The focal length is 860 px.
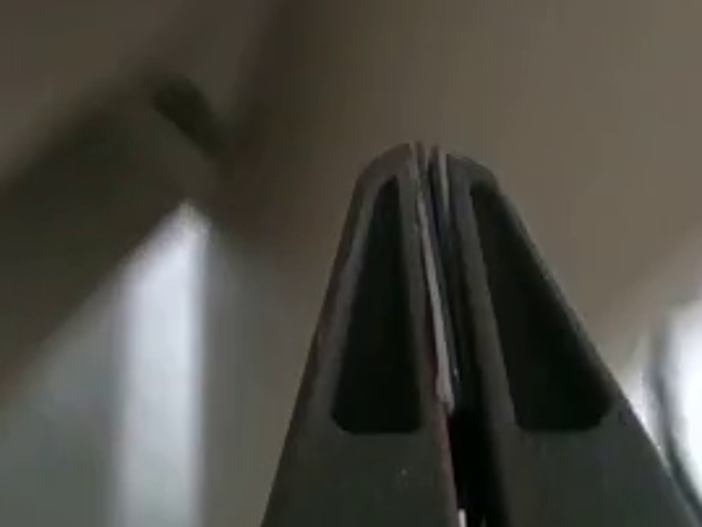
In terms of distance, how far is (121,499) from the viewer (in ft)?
2.239

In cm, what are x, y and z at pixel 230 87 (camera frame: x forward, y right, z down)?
(60.7, -8.6, -12.7)

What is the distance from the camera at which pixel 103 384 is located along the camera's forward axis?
2.361 ft

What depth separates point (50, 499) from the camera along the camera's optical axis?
2.169ft

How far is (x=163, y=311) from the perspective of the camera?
775 mm

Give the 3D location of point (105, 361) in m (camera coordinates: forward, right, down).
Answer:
(0.729, -0.208, 0.082)

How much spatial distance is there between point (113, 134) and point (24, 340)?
17.5 centimetres

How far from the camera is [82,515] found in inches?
26.14

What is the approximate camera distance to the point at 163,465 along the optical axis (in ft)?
2.366

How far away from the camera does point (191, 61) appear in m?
0.599

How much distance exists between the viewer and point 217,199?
2.289 ft

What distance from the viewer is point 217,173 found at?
677 millimetres

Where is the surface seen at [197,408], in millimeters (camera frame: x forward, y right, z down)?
(755, -135, 126)
